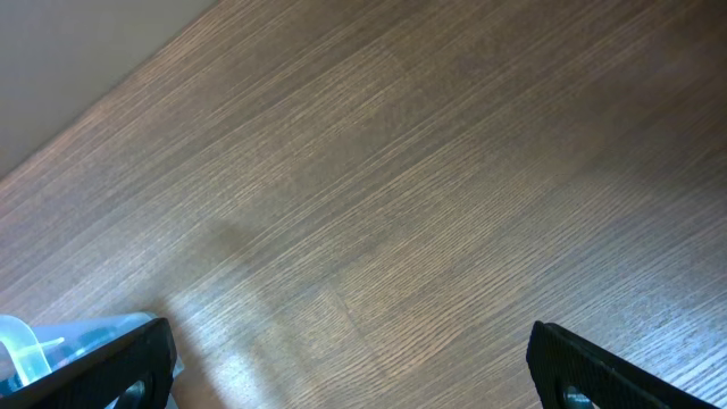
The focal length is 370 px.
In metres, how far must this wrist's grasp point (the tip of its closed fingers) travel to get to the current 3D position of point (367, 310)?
0.233

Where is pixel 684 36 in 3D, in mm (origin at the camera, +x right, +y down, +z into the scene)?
(279, -143, 314)

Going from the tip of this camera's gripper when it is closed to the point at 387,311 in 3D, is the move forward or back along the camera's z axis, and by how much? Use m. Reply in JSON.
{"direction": "forward", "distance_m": 0.223}

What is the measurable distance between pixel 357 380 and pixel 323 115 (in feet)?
0.779

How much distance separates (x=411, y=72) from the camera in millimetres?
338

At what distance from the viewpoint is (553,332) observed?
8.5cm

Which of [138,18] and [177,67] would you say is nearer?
[138,18]

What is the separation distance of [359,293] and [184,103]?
0.818 feet

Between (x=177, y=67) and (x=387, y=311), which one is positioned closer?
(x=387, y=311)

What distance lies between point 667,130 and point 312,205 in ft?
1.017

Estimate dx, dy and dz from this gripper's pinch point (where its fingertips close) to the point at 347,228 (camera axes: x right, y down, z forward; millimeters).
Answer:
(-12, -12, 235)

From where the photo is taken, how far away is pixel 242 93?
1.163ft

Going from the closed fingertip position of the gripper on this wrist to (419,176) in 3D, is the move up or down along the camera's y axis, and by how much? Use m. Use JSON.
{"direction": "up", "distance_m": 0.058}

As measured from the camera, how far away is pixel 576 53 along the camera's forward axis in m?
0.323

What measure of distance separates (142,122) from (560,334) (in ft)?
1.309

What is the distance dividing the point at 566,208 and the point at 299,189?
233 mm

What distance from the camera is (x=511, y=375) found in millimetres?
302

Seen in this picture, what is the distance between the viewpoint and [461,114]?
329 millimetres

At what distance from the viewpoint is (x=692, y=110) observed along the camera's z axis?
0.307m

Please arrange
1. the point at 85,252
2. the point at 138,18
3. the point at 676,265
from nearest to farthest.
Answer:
the point at 676,265 < the point at 138,18 < the point at 85,252

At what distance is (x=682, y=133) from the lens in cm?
30.6

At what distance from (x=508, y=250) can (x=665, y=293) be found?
0.126 m

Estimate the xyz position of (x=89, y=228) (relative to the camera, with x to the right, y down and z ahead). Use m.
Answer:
(-0.266, 0.025, 0.358)

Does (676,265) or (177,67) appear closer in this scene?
(676,265)

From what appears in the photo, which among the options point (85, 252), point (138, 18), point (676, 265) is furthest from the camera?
point (85, 252)

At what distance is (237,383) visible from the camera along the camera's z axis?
1.071ft

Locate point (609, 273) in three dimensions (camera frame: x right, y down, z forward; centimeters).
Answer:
(20.5, 5.8, 30.1)
